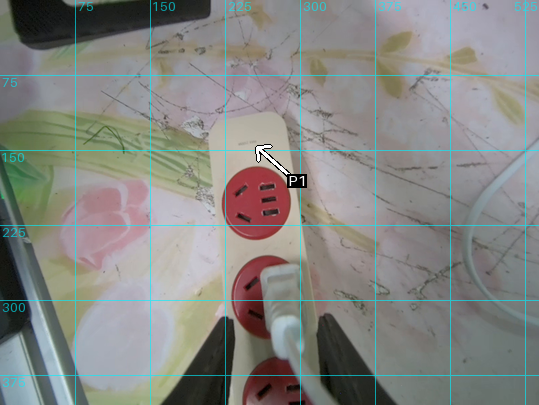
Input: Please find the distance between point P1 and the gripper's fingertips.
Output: 8.4 centimetres
